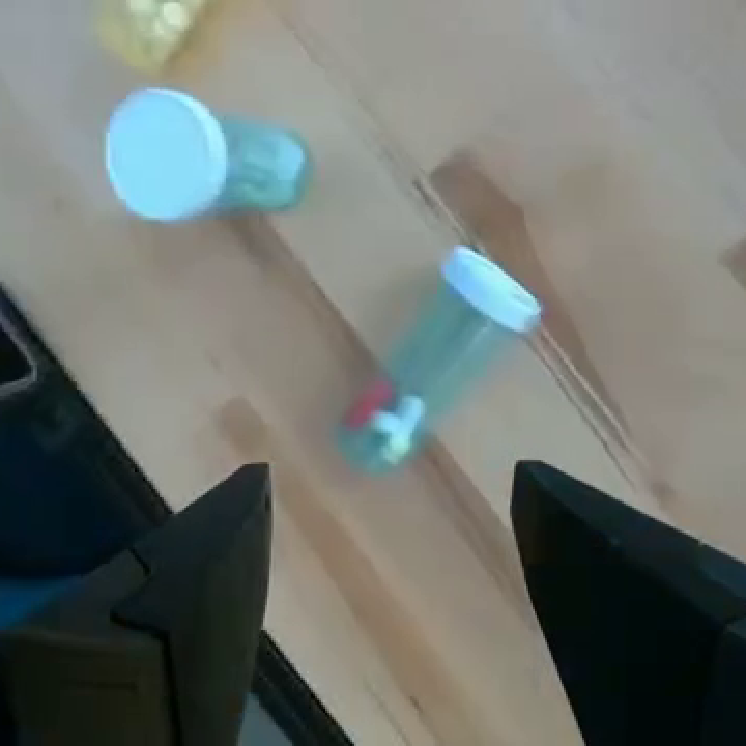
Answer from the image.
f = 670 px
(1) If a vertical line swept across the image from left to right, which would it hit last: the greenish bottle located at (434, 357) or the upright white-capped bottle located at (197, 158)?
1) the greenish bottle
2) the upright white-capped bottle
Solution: 1
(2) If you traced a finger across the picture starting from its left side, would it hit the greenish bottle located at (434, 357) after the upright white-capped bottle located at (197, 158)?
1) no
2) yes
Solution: 2
